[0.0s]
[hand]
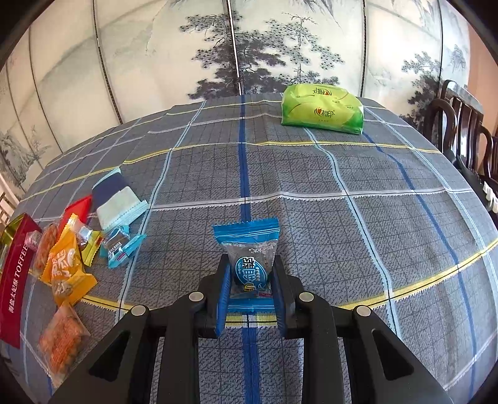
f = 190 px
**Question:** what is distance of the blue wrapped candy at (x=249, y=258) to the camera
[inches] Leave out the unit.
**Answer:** 4.0

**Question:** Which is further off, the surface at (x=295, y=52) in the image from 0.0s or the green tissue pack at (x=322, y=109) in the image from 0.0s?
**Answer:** surface at (x=295, y=52) in the image from 0.0s

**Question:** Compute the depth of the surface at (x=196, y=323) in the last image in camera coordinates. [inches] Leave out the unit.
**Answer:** 2.4

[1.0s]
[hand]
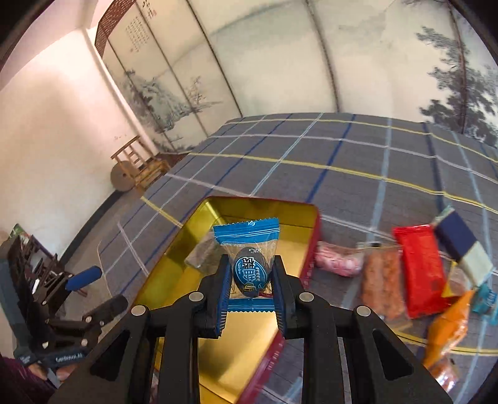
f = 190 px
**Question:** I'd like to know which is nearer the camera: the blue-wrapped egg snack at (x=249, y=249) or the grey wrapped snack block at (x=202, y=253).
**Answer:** blue-wrapped egg snack

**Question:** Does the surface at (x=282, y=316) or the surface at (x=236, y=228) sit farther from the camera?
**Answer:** surface at (x=236, y=228)

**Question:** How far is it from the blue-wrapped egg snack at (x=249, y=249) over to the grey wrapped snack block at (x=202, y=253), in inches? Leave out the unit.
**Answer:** 5.5

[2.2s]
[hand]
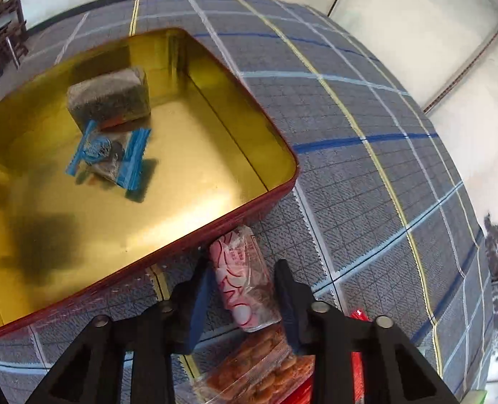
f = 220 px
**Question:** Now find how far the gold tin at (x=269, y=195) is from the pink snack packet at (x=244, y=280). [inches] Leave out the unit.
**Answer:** 1.6

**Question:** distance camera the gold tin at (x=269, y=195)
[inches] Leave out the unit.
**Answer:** 4.0

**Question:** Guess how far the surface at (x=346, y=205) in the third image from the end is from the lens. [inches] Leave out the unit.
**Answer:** 6.5

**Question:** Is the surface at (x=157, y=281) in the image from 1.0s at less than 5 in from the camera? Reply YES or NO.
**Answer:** NO

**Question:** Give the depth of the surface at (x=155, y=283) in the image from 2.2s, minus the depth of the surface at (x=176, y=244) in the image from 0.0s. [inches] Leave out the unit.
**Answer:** -1.4

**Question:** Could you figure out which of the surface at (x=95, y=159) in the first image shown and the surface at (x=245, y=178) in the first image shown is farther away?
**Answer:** surface at (x=95, y=159) in the first image shown

